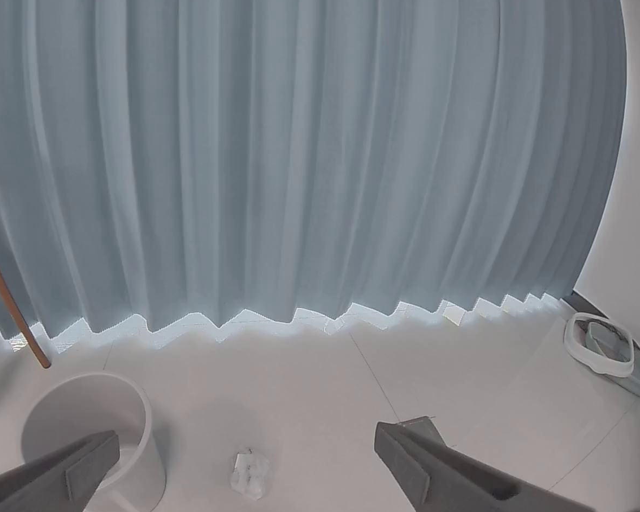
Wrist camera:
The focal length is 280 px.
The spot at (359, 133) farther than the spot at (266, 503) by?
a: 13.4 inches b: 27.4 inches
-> a
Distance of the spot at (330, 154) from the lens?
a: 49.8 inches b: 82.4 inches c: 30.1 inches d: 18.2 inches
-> c
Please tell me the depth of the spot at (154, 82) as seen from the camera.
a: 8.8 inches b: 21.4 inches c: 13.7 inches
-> b
